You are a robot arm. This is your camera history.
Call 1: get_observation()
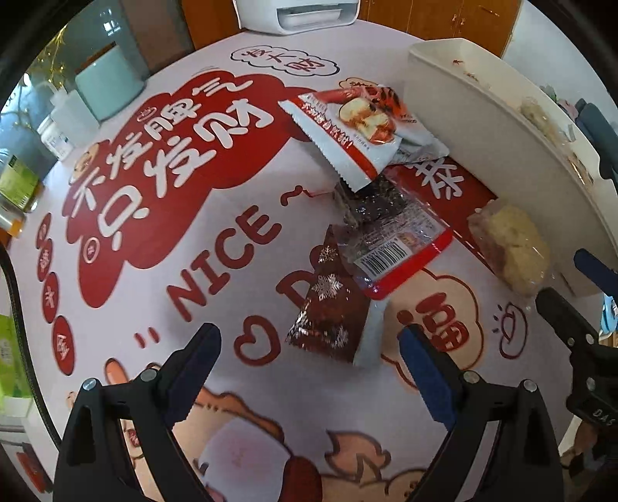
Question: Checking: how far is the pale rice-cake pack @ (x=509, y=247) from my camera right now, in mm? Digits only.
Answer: 123

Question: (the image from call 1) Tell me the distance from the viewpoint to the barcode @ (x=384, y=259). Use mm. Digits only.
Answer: 138

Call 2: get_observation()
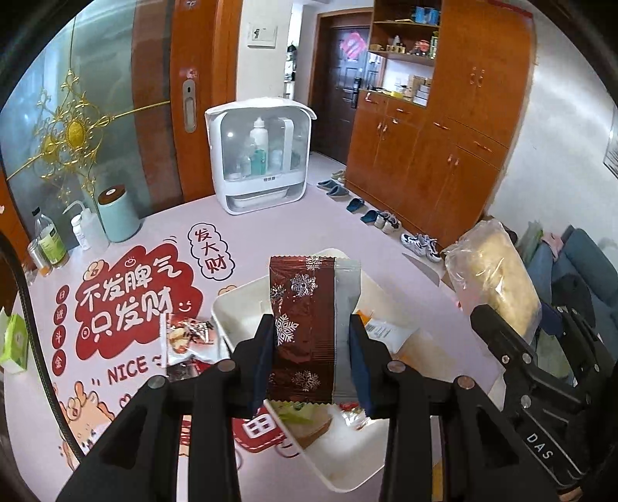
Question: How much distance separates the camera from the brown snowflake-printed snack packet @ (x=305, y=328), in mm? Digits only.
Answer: 107

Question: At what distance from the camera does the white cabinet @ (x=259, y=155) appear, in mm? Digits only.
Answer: 557

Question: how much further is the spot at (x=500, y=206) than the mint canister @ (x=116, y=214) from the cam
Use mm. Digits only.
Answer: 896

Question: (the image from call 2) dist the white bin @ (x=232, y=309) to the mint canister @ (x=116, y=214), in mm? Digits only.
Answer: 430

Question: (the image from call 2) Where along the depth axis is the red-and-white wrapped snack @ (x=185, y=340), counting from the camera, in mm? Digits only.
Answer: 309

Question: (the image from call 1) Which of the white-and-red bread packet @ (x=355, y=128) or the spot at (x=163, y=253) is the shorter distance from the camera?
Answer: white-and-red bread packet @ (x=355, y=128)

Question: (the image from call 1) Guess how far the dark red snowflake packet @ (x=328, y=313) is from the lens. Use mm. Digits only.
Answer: 123

